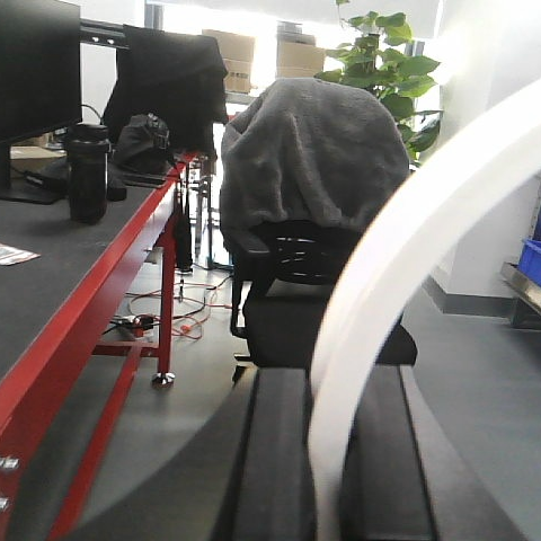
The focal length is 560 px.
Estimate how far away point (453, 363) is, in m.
2.364
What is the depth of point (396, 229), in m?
0.082
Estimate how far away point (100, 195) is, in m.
1.215
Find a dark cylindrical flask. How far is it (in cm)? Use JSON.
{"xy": [88, 169], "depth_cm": 117.2}
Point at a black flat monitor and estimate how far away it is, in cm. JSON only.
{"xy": [26, 73], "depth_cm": 123.6}
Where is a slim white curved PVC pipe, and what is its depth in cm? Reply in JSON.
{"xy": [511, 129], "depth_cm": 7.7}
